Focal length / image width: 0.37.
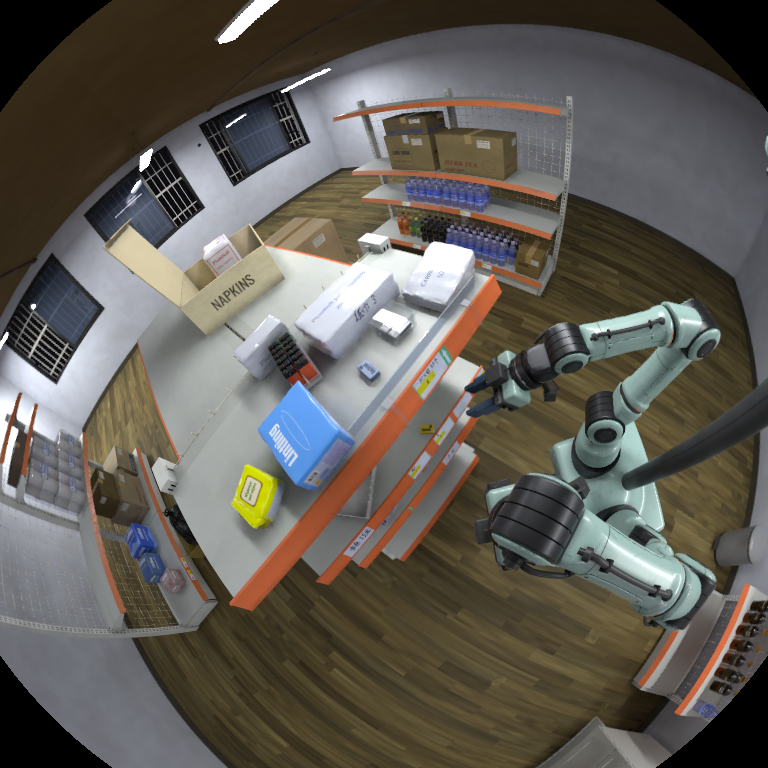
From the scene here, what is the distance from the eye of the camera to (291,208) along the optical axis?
13.943 ft

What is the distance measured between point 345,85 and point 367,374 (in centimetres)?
564.6

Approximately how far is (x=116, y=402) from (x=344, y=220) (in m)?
4.320

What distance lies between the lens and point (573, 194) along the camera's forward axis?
2.605 meters

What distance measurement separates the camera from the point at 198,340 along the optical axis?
0.755 m

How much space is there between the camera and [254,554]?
34.0 centimetres

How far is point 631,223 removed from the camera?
2.241m

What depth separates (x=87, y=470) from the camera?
4.258ft

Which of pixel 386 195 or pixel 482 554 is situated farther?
pixel 386 195

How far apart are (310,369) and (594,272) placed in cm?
278.3

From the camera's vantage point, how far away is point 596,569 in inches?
5.76

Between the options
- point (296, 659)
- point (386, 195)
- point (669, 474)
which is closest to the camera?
point (669, 474)

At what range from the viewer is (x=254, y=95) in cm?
258.6

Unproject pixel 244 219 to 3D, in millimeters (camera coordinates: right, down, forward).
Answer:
(-2444, -2882, 3970)

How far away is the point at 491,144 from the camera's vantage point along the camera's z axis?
4.095 ft

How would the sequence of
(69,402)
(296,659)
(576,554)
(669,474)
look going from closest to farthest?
(576,554) → (669,474) → (296,659) → (69,402)

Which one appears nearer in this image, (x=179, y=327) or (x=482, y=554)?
(x=179, y=327)

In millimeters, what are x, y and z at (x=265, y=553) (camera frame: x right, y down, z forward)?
(-173, 248, 338)

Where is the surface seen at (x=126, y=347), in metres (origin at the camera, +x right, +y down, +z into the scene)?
(-4.234, -0.600, 3.275)

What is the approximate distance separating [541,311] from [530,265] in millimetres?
367

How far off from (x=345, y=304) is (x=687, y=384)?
2539 mm

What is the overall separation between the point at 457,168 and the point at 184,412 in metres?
2.139

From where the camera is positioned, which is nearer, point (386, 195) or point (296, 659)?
point (296, 659)
